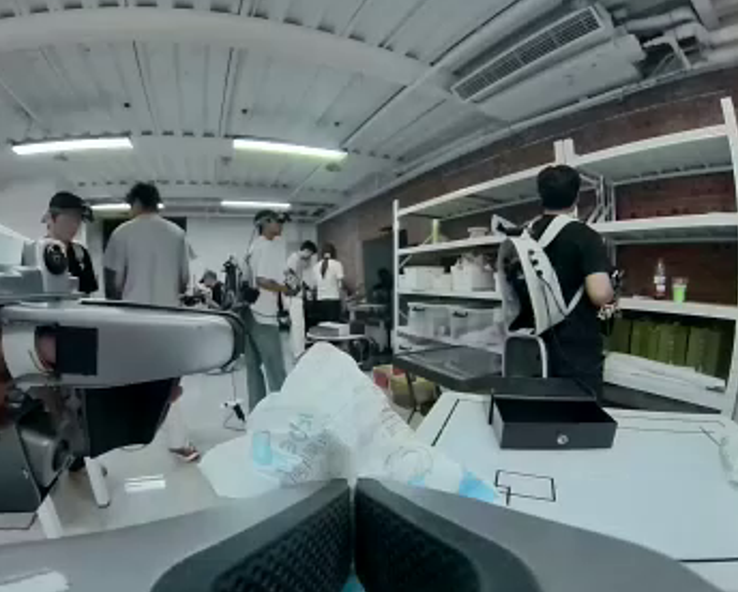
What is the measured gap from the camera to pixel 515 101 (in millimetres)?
2396

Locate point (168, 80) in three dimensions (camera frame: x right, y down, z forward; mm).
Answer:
(-1726, -1906, 2261)

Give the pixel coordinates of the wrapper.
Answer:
(303, 417)

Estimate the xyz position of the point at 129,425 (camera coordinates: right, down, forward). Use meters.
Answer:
(-0.135, 0.073, 0.149)

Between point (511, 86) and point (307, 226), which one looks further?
point (307, 226)

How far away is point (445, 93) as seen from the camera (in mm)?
2583

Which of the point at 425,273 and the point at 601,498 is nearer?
the point at 601,498

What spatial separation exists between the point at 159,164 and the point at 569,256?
498.6 centimetres

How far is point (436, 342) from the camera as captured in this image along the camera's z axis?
3.046m

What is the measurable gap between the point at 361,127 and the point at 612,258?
2.823 meters

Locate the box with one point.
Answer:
(554, 421)

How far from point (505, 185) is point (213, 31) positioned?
7.744ft

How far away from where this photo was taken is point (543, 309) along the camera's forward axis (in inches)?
51.11

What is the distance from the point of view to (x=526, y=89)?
218.1 centimetres

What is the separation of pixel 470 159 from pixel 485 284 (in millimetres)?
1612

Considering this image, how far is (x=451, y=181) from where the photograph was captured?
3779 mm

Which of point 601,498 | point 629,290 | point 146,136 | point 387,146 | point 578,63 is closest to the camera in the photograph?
point 601,498

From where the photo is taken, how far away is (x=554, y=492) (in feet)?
1.433

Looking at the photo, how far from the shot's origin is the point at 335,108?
10.242 ft
